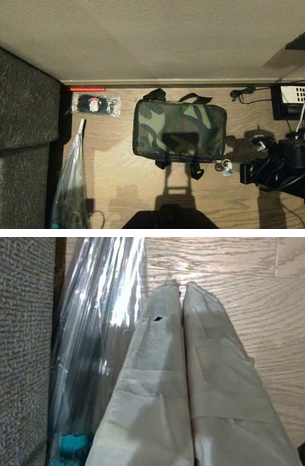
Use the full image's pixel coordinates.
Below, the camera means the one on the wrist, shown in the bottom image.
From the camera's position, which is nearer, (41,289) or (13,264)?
(13,264)

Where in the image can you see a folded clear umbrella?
(101,279)

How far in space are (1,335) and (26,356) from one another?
0.07 m

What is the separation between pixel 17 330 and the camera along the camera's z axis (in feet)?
1.09

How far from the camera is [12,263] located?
0.30 meters

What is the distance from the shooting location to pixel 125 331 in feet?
1.74

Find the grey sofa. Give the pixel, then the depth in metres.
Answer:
(5, 293), 0.297 metres

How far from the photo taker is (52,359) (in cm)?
54.0

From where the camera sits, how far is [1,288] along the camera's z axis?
0.952 ft

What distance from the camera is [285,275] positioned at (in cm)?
57.4

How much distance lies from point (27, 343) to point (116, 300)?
0.18m

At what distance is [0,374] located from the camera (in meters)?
0.30

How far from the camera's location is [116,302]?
526 millimetres

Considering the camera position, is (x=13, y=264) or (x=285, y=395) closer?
(x=13, y=264)

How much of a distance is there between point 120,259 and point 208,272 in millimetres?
116

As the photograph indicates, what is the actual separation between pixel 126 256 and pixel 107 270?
0.098 ft

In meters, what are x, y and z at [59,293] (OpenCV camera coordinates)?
(-0.117, -0.073, 0.565)

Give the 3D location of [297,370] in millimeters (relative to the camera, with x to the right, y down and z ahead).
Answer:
(183, 23, 588)
